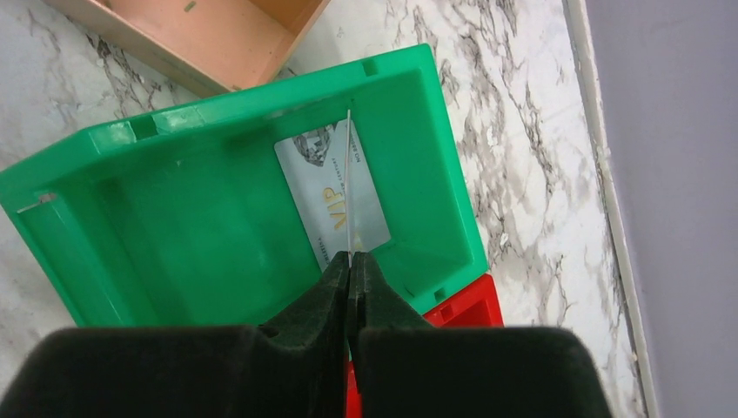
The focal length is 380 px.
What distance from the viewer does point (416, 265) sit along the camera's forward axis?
21.7 cm

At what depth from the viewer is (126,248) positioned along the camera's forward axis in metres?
0.185

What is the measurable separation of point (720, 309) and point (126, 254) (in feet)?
1.708

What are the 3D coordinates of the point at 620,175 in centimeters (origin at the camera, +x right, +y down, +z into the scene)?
(26.7, -3.9, 40.1)

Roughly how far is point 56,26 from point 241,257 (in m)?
0.137

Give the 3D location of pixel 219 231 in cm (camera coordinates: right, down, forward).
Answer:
(-8.4, 1.1, 20.7)

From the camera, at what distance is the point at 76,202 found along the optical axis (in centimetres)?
14.9

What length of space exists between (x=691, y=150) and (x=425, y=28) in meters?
0.278

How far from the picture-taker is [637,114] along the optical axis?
36.8 cm

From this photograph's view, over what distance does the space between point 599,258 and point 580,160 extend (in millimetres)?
107

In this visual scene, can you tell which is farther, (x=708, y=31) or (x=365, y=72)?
(x=708, y=31)

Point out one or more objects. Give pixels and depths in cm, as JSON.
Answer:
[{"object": "thin pale credit card", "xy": [348, 174], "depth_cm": 23.7}, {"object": "green bin", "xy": [174, 218], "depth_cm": 19.5}]

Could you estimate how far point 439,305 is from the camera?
0.620 ft

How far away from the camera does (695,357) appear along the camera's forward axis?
0.420 meters

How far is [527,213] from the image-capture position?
33.2 centimetres

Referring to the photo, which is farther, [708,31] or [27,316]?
[708,31]

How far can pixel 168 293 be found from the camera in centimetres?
19.6

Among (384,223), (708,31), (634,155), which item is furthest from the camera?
(634,155)
